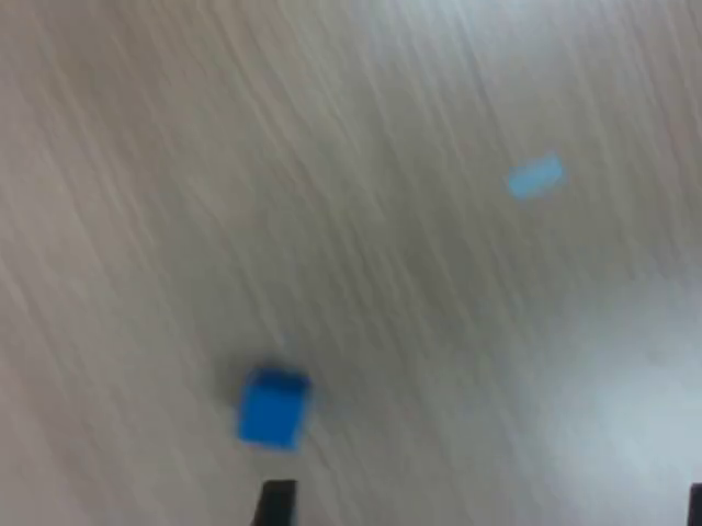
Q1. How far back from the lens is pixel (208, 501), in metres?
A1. 0.322

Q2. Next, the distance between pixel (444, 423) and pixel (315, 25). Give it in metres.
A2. 0.186

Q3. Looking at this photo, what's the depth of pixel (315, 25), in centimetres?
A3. 28.5

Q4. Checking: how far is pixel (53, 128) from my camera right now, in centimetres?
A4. 29.5

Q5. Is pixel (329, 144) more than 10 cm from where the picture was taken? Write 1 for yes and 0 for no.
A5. 1

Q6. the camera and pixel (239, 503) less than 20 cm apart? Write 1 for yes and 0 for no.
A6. 0

